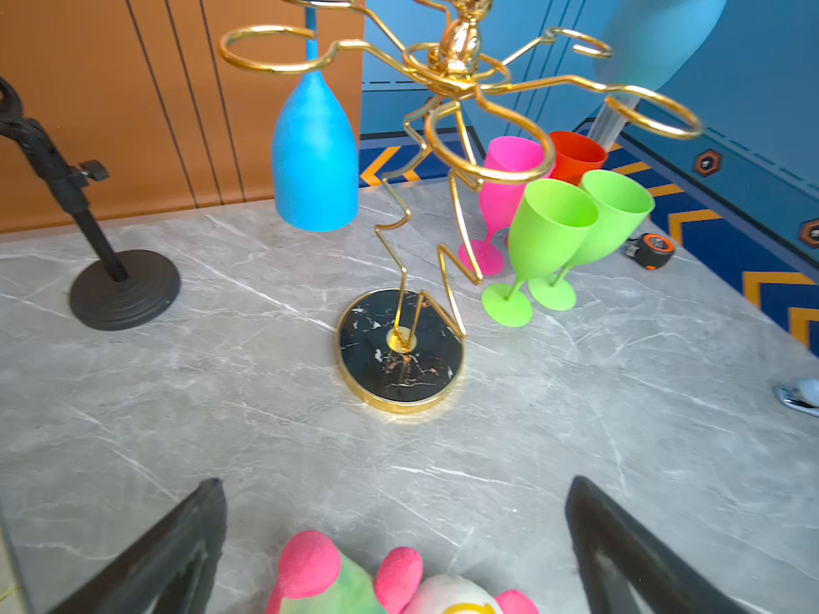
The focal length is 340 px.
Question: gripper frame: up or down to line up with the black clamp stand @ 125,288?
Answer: Down.

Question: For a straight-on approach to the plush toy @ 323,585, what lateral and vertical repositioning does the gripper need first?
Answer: 48 mm left / 176 mm down.

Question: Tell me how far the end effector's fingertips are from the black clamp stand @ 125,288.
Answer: 449 mm.

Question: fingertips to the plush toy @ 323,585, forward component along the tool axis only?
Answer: 66 mm.

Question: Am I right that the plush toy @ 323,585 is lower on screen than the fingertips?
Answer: Yes.

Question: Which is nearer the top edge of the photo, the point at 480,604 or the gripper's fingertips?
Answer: The gripper's fingertips.

